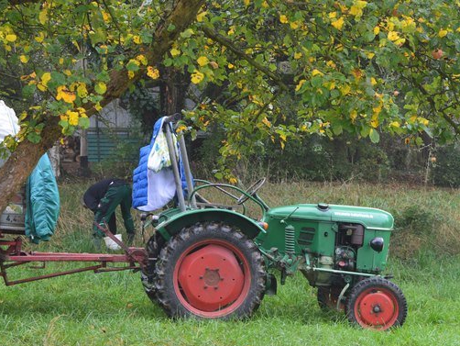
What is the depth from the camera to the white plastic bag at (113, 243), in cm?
2023.4
